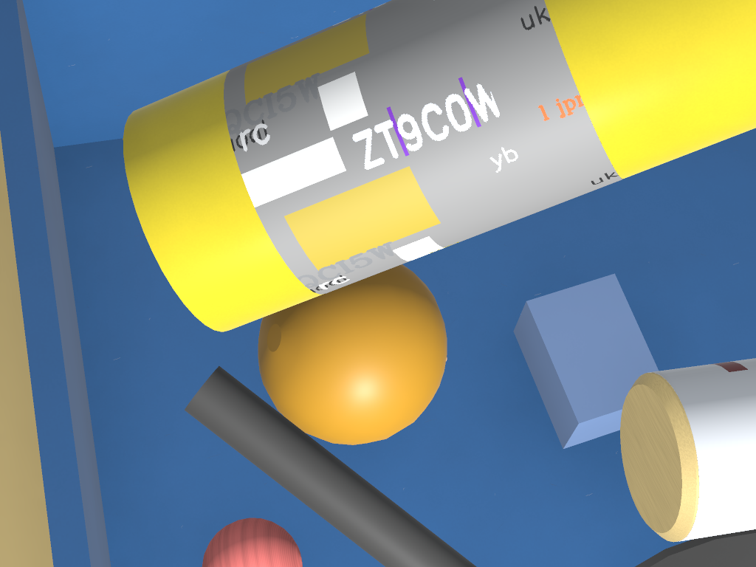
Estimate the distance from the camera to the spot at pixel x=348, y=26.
55.4 cm.
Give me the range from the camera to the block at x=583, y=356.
67.4 cm.
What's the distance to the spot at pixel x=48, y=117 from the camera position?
70.6 cm.
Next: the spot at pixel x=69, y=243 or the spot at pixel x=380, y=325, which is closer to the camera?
The spot at pixel x=380, y=325.
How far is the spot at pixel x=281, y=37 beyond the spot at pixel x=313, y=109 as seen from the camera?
14.5 cm.
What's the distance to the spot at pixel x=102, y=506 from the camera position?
66.0 cm.
